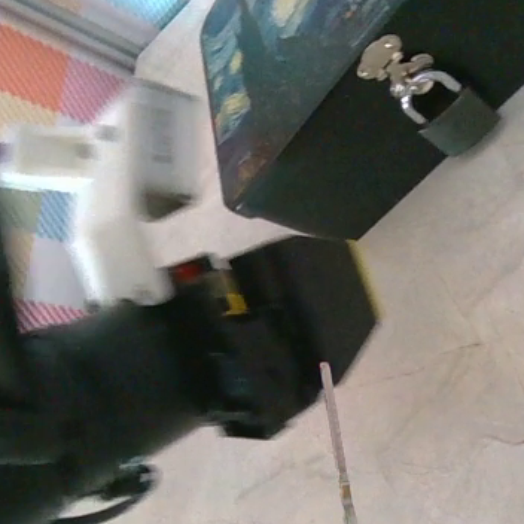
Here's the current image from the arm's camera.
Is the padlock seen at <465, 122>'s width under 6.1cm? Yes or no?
Yes
